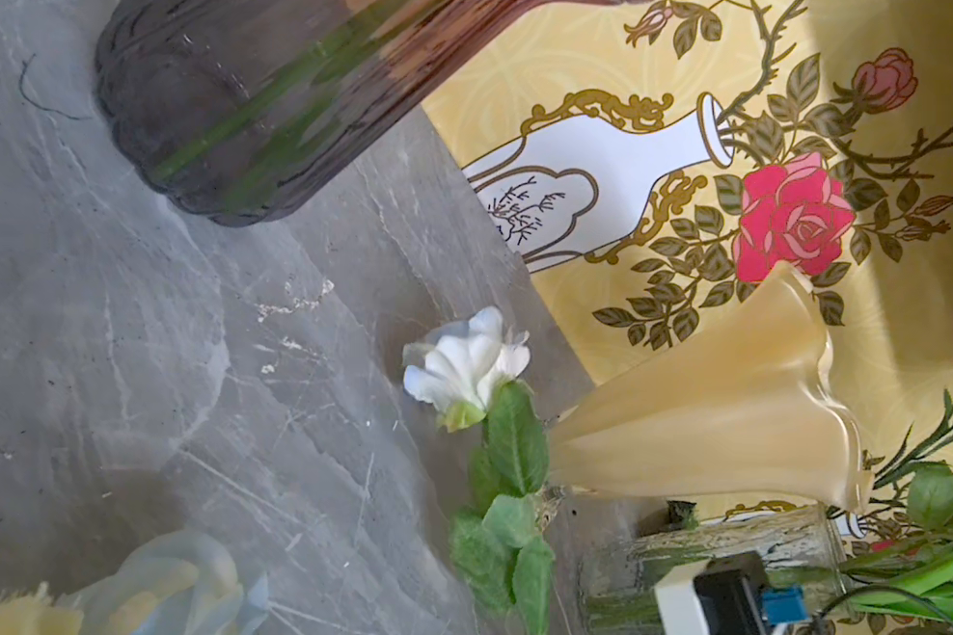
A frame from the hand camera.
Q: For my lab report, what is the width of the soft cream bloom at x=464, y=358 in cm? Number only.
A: 6.6
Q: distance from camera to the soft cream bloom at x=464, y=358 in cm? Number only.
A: 37.5
